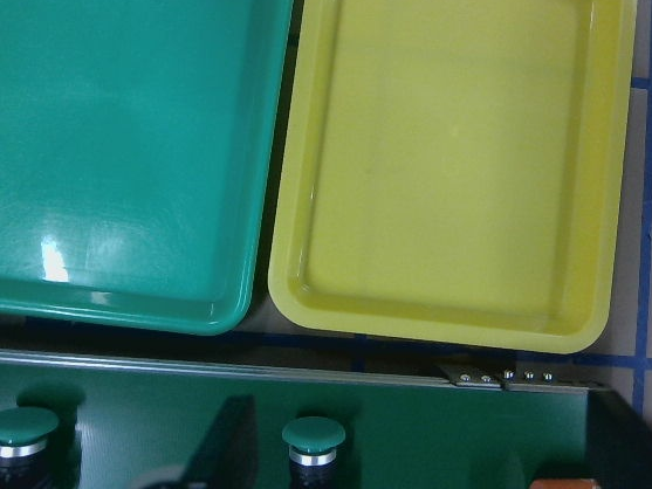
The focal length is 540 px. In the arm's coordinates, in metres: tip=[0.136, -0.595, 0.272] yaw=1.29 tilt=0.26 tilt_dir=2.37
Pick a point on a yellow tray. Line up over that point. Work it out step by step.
Yellow tray: at (448, 201)
Where the gripper would land: (355, 325)
Error right in the picture ≈ 0.080 m
Error up in the picture ≈ 0.095 m
Picture right, in the arm's axes = (cos(yaw), sin(yaw)) = (cos(1.29), sin(1.29)) = (0.277, 0.961)
Picture up, in the arm's axes = (-sin(yaw), cos(yaw)) = (-0.961, 0.277)
Move = error right · picture right + error up · picture up = 0.080 · (0.277, 0.961) + 0.095 · (-0.961, 0.277) = (-0.069, 0.103) m
Goal = tip + move = (0.136, -0.595) + (-0.069, 0.103) = (0.067, -0.492) m
Length of the move = √((-0.069)² + 0.103²) = 0.124 m
Lined up already (within 0.02 m)? 0.124 ≥ 0.02, so no
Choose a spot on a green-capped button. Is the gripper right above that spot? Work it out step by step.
Green-capped button: at (25, 425)
Where the gripper would land: (355, 325)
Error right in the picture ≈ -0.203 m
Error up in the picture ≈ -0.047 m
Picture right, in the arm's axes = (cos(yaw), sin(yaw)) = (cos(1.29), sin(1.29)) = (0.277, 0.961)
Picture up, in the arm's axes = (-sin(yaw), cos(yaw)) = (-0.961, 0.277)
Move = error right · picture right + error up · picture up = -0.203 · (0.277, 0.961) + (-0.047) · (-0.961, 0.277) = (-0.011, -0.208) m
Goal = tip + move = (0.136, -0.595) + (-0.011, -0.208) = (0.125, -0.803) m
Length of the move = √((-0.011)² + (-0.208)²) = 0.208 m
Lined up (within 0.02 m)? 0.208 ≥ 0.02, so no
